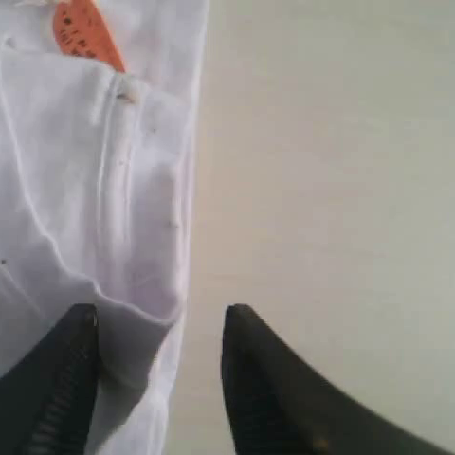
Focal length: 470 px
Report fingertip-to-small orange tag at pixel (83,28) range. Tell me briefly.
11.0 centimeters from the fingertips.
